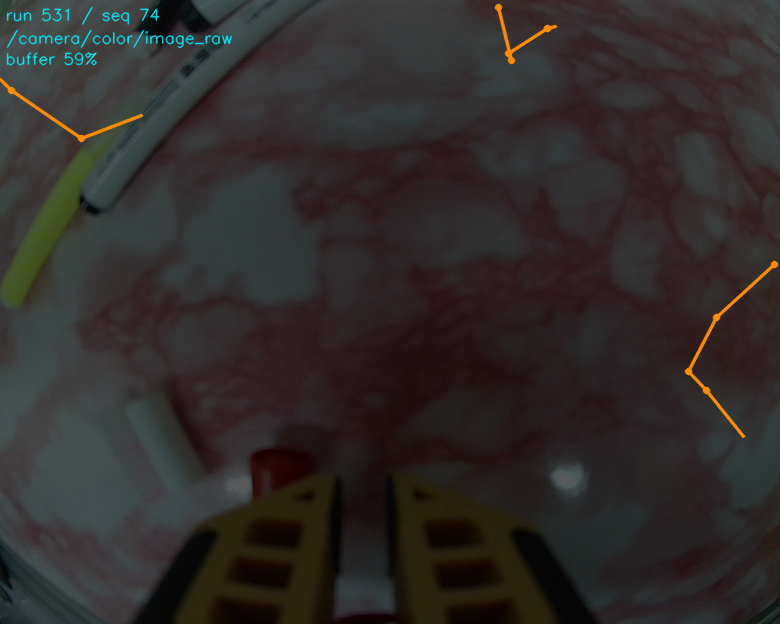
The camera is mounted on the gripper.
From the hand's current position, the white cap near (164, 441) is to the left.
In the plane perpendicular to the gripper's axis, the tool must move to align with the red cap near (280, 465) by 1 in to the left and 0 in up.
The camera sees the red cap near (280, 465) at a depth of 4 in.
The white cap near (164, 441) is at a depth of 4 in.
